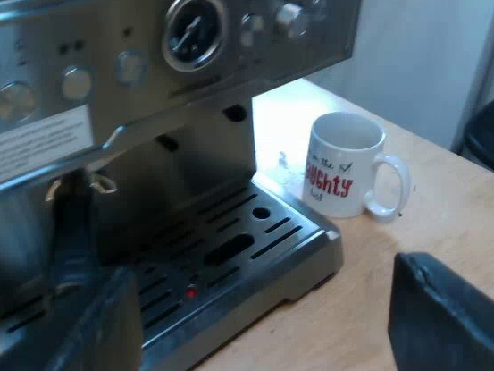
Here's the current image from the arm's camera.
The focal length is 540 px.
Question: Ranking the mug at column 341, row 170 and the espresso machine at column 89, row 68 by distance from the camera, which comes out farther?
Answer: mug

